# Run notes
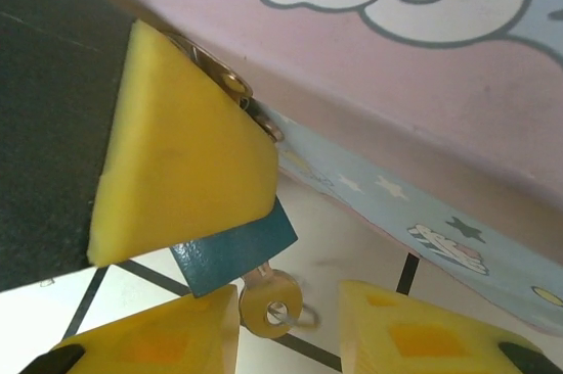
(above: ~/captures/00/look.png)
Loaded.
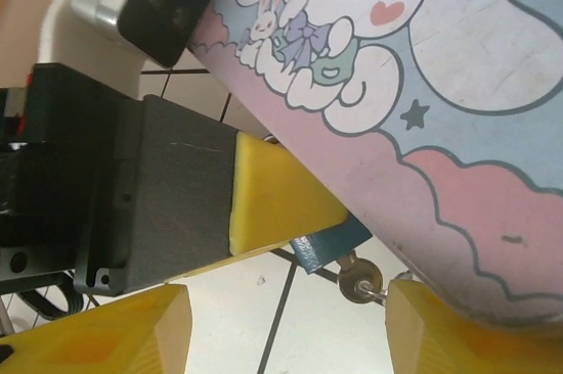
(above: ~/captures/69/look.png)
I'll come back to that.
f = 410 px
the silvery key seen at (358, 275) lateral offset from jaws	right by 2.3 cm
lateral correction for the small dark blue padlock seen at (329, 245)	right
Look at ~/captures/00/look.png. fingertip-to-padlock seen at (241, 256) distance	2.0 cm
